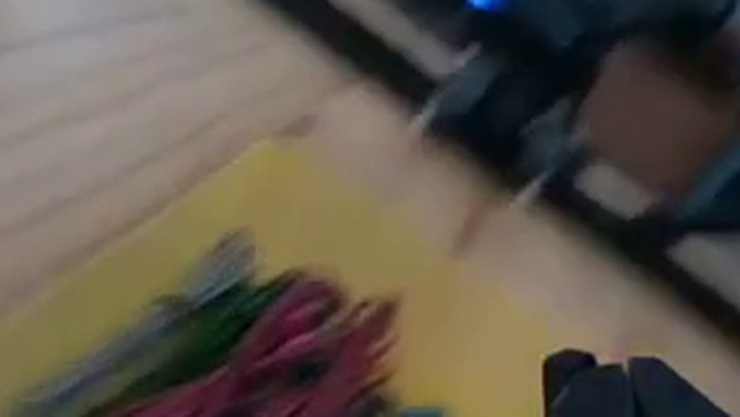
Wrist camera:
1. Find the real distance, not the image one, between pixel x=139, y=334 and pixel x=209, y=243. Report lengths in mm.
Around 71mm, point to point.
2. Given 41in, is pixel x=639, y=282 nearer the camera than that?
yes
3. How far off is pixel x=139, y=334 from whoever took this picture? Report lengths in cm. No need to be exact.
Close to 37cm.
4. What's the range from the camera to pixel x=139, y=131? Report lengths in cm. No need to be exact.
It's about 51cm away.
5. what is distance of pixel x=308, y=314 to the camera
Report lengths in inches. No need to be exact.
16in.
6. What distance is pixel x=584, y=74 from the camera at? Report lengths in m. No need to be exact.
0.70m.
